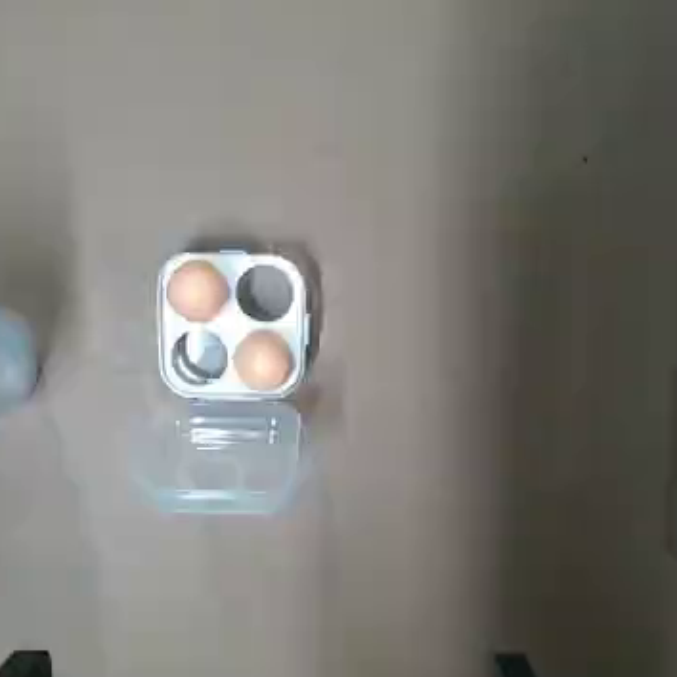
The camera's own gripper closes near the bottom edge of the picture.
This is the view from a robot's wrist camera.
For the fingertips to be even with the egg, the arm must advance 14.1 inches.
In the wrist camera view, aligning the jaws with the egg takes a move of 3.0 inches to the left and 3.7 inches up.
